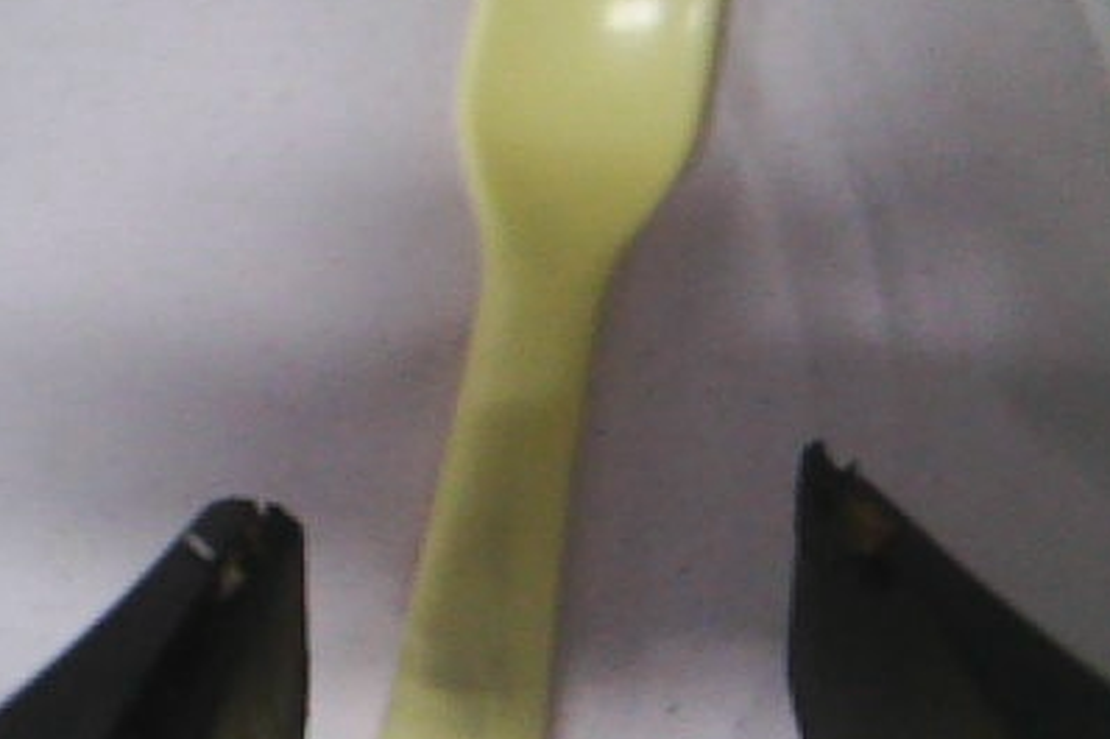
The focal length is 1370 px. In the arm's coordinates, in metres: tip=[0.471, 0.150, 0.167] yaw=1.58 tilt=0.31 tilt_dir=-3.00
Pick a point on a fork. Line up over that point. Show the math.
Fork: at (589, 65)
Spot straight below the gripper: (561, 489)
Gap right in the image ≈ 0.004 m
Gap up in the image ≈ 0.046 m
Image right, in the arm's axes = (cos(yaw), sin(yaw)) = (cos(1.58), sin(1.58)) = (-0.009, 1.000)
Image up, in the arm's axes = (-sin(yaw), cos(yaw)) = (-1.000, -0.009)
Move = gap right × image right + gap up × image up = 0.004 × (-0.009, 1.000) + 0.046 × (-1.000, -0.009) = (-0.046, 0.004) m
Target = tip + move = (0.471, 0.150) + (-0.046, 0.004) = (0.425, 0.154) m
Length of the move = √((-0.046)² + 0.004²) = 0.046 m
Lined up before moving (within 0.02 m)? 0.046 ≥ 0.02, so no
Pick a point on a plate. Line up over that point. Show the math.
Plate: at (57, 232)
Spot straight below the gripper: (561, 489)
Gap right in the image ≈ -0.057 m
Gap up in the image ≈ 0.030 m
Image right, in the arm's axes = (cos(yaw), sin(yaw)) = (cos(1.58), sin(1.58)) = (-0.009, 1.000)
Image up, in the arm's axes = (-sin(yaw), cos(yaw)) = (-1.000, -0.009)
Move = gap right × image right + gap up × image up = -0.057 × (-0.009, 1.000) + 0.030 × (-1.000, -0.009) = (-0.029, -0.057) m
Target = tip + move = (0.471, 0.150) + (-0.029, -0.057) = (0.442, 0.093) m
Length of the move = √((-0.029)² + (-0.057)²) = 0.064 m
Lined up before moving (within 0.02 m)? 0.064 ≥ 0.02, so no
